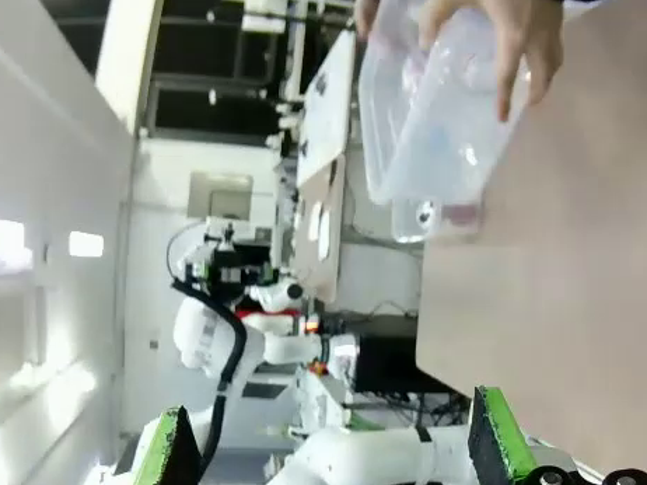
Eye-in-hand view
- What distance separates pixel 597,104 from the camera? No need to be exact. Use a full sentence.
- The camera is separated from pixel 597,104 by 2 feet.
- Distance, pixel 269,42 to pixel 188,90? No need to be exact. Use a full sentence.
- distance from pixel 269,42 to pixel 188,90 is roughly 3 feet
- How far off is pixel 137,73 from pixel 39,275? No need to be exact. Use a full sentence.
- The straight-line distance between pixel 39,275 and pixel 137,73 is 8 feet.
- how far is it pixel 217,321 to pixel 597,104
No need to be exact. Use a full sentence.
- The segment joining pixel 217,321 and pixel 597,104 has a length of 2 feet.
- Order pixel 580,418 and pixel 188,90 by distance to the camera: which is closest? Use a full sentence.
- Comparing pixel 580,418 with pixel 188,90, the nearer to the camera is pixel 580,418.
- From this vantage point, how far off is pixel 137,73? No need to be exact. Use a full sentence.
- The range from the camera to pixel 137,73 is 16 feet.
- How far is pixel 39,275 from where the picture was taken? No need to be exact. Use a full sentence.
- Pixel 39,275 appears at a camera distance of 11 feet.
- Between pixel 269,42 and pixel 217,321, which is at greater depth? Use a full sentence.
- As for pixel 269,42 and pixel 217,321, the farther away is pixel 269,42.
